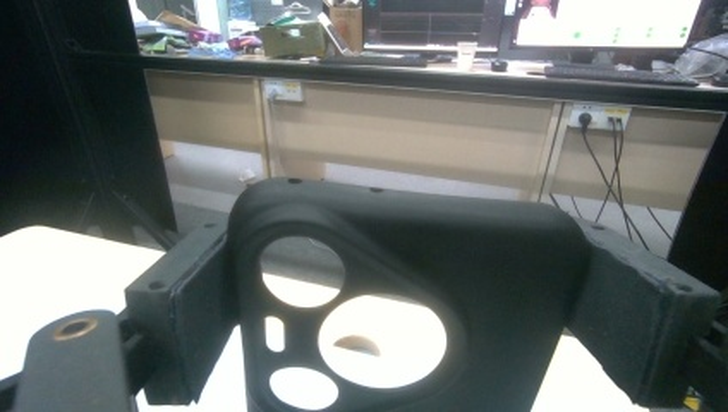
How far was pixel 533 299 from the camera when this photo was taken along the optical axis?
0.085m

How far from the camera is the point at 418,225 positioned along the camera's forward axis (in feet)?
0.262

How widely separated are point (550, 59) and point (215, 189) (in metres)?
1.800

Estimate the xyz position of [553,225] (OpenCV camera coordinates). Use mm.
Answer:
(41, 4, 81)

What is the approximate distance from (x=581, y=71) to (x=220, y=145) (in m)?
1.537

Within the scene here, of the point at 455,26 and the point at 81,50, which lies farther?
the point at 455,26

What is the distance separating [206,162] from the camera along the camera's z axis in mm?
2477

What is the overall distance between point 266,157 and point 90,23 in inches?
30.52

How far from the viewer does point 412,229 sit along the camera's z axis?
0.263 ft

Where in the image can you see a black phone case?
(404, 301)

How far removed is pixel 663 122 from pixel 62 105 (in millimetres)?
1991

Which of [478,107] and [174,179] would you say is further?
[174,179]

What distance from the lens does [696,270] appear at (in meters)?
1.055

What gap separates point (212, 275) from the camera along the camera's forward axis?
3.13 inches

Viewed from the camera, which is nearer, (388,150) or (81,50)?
(81,50)

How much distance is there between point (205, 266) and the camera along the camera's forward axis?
77 millimetres

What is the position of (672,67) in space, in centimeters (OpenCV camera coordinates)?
(115.9, -52.2, 139.4)

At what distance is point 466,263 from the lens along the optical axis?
0.082 meters
